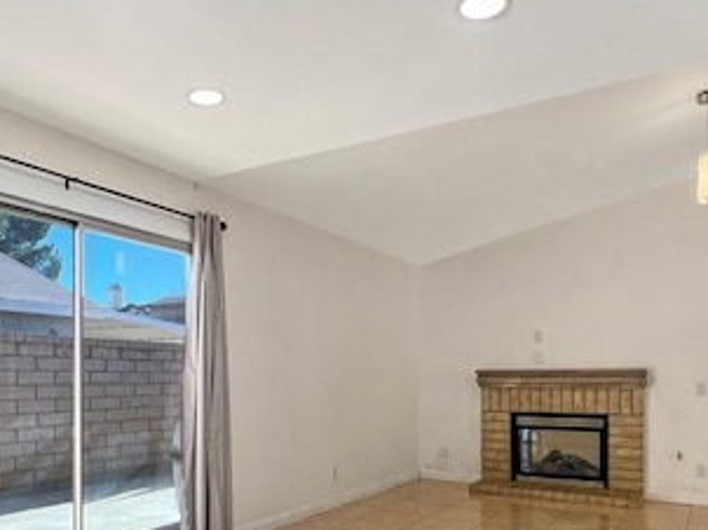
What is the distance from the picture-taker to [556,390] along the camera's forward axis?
607 cm

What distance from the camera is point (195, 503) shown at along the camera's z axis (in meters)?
3.74

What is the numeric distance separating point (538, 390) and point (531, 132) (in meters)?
3.01

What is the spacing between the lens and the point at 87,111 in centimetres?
305

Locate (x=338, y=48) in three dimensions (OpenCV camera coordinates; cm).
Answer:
(-7, -80, 257)

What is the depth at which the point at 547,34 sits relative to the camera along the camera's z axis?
253 cm

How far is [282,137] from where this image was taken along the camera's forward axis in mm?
3429

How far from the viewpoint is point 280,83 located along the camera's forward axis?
9.32 feet

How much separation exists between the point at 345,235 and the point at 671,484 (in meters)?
3.57

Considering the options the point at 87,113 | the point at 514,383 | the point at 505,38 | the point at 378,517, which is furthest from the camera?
the point at 514,383

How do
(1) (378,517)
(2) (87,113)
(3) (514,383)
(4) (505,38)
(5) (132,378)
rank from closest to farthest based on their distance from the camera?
(4) (505,38) < (2) (87,113) < (5) (132,378) < (1) (378,517) < (3) (514,383)

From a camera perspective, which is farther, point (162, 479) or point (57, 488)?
point (162, 479)

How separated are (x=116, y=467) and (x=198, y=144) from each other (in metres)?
1.91

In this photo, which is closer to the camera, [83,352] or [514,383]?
[83,352]

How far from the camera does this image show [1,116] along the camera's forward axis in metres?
3.01

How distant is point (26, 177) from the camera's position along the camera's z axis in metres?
3.08

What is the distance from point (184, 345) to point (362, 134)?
5.65ft

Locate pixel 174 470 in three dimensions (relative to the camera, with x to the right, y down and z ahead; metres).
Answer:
(-1.16, 1.33, 3.89)

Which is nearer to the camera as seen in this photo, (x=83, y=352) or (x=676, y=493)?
(x=83, y=352)

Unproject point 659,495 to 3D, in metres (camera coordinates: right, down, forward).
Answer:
(2.68, 2.06, 5.59)

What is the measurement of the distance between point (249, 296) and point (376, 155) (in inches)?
54.1

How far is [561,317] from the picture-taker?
246 inches

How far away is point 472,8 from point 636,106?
1.98m
